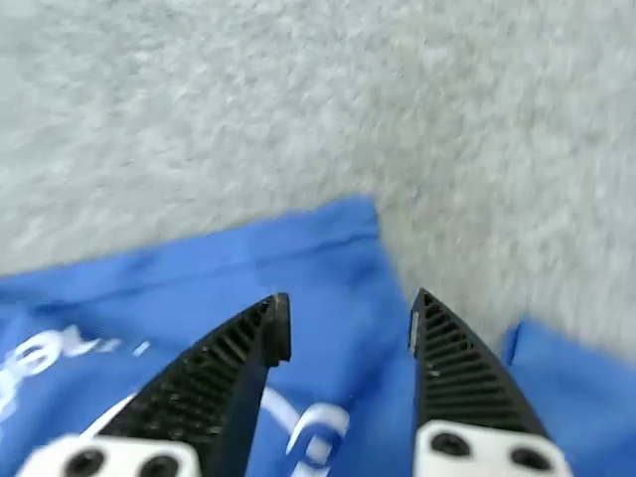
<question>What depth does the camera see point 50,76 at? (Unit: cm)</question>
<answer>The depth is 19.9 cm.</answer>
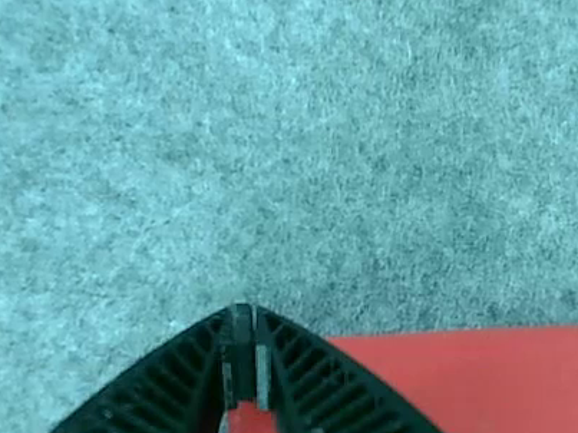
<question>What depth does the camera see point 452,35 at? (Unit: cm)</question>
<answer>The depth is 17.7 cm.</answer>
